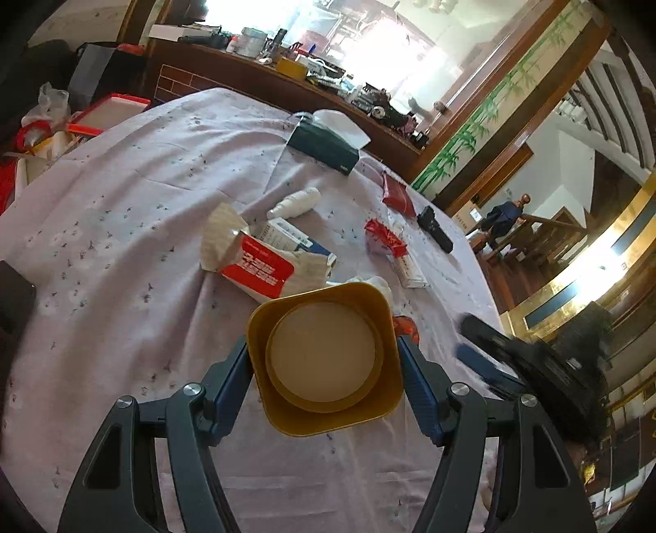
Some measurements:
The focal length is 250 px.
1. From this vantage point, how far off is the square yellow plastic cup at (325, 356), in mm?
110 mm
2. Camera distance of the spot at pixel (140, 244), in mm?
185 mm
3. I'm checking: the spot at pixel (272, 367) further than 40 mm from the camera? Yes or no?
Yes
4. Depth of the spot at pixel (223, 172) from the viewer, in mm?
308 mm
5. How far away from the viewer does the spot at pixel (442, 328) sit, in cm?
35.8 cm
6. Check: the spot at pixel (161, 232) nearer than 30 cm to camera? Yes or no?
Yes
